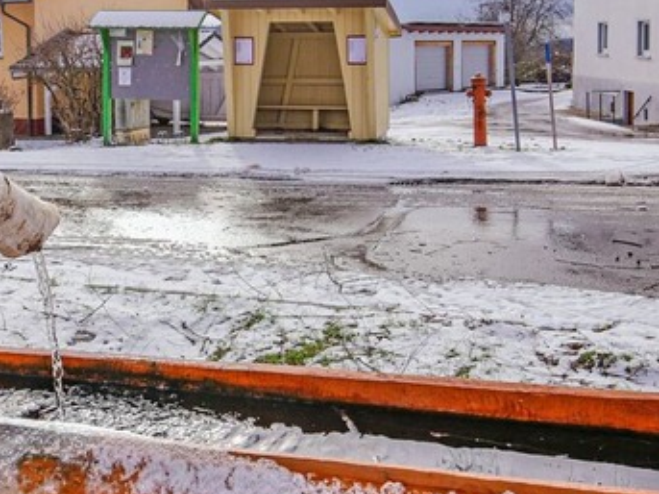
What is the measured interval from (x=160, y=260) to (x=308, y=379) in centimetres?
552

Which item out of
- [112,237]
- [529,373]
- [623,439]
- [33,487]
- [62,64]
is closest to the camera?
[33,487]

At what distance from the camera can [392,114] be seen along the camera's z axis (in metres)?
34.5

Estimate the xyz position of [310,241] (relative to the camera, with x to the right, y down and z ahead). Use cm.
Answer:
(-17, -5, 1052)

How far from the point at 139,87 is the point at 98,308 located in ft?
47.5

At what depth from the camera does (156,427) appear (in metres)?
4.01

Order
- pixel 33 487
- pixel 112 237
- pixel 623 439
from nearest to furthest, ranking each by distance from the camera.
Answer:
pixel 33 487 < pixel 623 439 < pixel 112 237

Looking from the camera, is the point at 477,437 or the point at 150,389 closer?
the point at 477,437

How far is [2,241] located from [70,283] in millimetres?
6093

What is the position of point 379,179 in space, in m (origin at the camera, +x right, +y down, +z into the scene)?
(0.68, -0.91, 15.89)

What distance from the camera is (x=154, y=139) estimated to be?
23350 millimetres

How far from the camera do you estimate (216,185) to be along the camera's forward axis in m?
15.4

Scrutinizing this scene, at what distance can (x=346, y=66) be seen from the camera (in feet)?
66.7

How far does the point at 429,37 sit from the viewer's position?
44187 millimetres

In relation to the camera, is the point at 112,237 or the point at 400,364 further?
the point at 112,237

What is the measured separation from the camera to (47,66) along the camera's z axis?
80.9ft

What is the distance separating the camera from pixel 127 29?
20.9 meters

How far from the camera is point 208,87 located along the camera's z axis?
31.9m

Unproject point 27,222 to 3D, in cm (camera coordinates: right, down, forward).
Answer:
(-56, -5, 217)

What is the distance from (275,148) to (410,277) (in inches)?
469

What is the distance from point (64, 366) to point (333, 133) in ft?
57.4

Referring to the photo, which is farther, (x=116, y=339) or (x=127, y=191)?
(x=127, y=191)

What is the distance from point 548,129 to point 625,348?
19.8 meters
